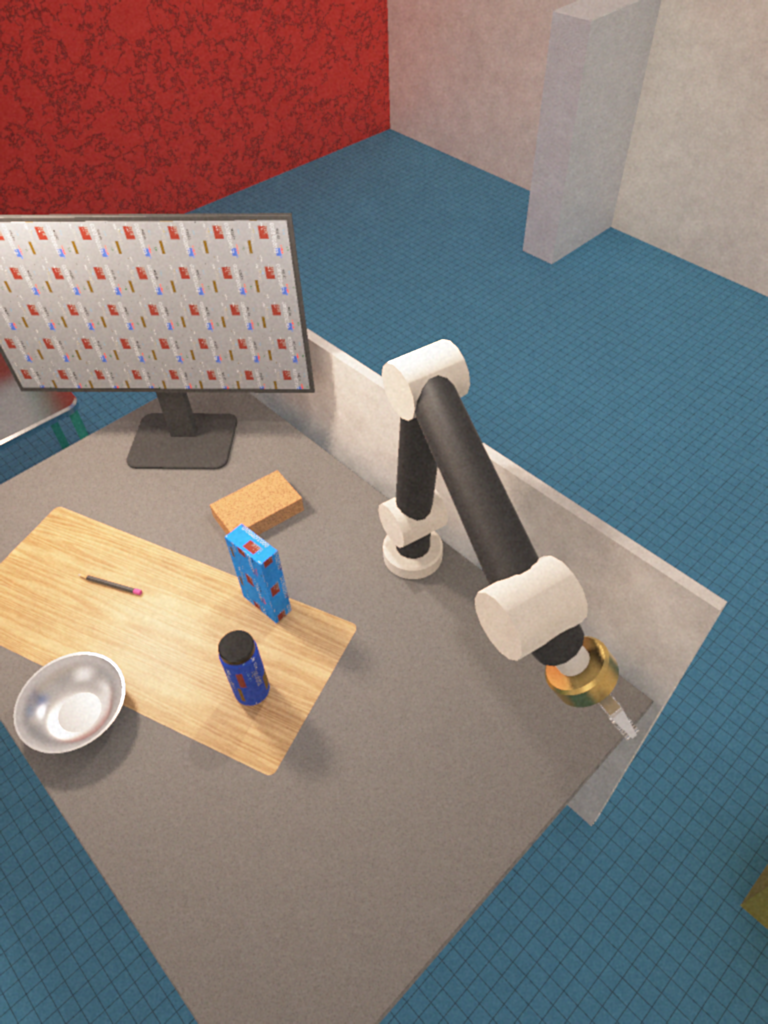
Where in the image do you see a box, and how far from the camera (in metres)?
(258, 505), 1.438 metres

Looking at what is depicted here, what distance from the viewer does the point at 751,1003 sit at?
4.983 ft

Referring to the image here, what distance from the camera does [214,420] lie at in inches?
64.69

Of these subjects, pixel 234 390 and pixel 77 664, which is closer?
pixel 77 664

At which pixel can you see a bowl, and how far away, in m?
(69,703), 1.214 m

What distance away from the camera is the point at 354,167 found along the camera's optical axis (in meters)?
4.010

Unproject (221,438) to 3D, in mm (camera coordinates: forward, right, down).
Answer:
(1605, -357, -161)

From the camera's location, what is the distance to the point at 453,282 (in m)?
3.261

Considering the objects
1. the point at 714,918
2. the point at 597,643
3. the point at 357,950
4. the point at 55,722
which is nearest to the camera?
the point at 597,643

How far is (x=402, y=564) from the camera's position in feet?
4.395

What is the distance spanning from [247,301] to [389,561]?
54.0cm

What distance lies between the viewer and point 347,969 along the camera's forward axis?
3.156ft

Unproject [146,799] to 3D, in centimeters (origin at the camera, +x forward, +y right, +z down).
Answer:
(111.3, -36.2, 43.8)

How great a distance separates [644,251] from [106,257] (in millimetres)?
2807

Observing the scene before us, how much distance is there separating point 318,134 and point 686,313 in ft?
7.388

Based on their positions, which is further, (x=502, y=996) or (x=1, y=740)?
(x=1, y=740)

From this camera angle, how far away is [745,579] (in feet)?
7.207

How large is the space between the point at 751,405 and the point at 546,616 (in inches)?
90.34

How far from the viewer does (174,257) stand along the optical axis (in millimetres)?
1264
